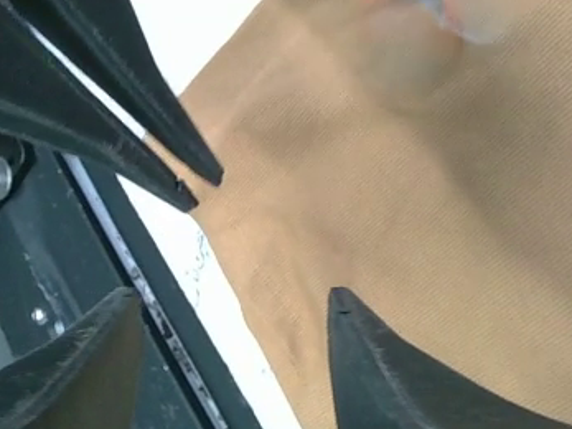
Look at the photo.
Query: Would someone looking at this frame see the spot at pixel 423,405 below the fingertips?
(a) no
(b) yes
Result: b
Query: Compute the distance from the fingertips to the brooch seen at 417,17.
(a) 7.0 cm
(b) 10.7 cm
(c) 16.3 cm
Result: c
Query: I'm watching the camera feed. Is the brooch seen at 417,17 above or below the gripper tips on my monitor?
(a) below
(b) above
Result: b
